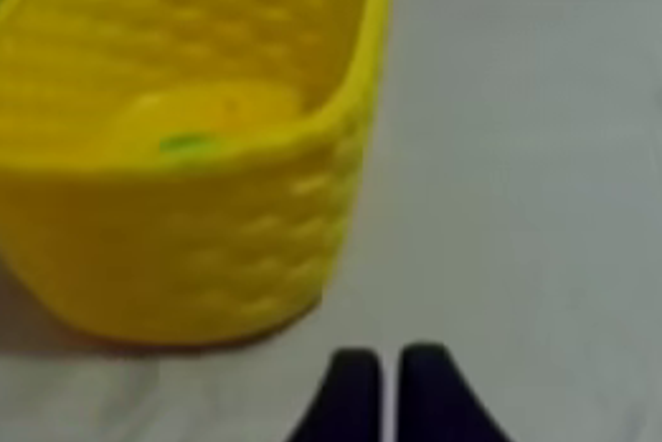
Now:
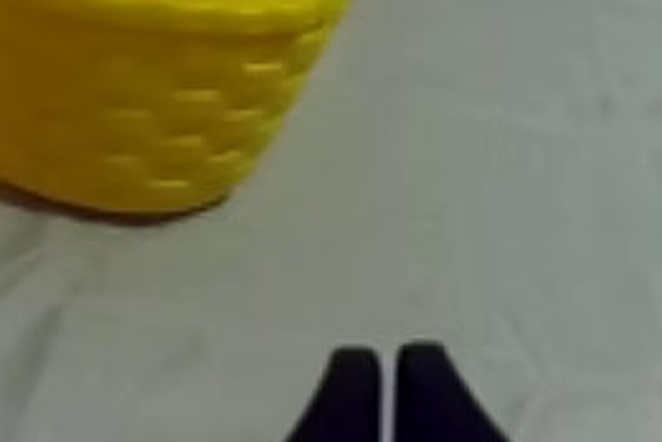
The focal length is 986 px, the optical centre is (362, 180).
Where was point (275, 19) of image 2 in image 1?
[305, 141]
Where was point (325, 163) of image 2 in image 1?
[405, 239]
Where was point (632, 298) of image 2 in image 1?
out of view
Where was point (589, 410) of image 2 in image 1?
out of view
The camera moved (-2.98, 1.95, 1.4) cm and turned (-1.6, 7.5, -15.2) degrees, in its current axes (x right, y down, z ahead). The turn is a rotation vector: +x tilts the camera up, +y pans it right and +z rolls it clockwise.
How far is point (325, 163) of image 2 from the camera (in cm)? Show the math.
Match in image 1: (405, 239)
Lens distortion: small
With the camera's turn undone = (405, 239) rotated by (1.6, -7.5, 15.2) degrees = (264, 204)
Shift in x = 264 - 325 = -61 px
Pixels from centre = 264 - 362 = -98 px
Depth = (focal length * move right - pixels from centre * move ahead) / shift = (986 * (-2.98) - (-98) * 1.4) / (-61) = (-2938.28 - (-137.2)) / (-61) = -2801.08 / (-61) = 45.9 cm
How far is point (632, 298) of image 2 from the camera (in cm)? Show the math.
Match in image 1: out of view, so can't triangulate
Depth ≈ 43.2 cm
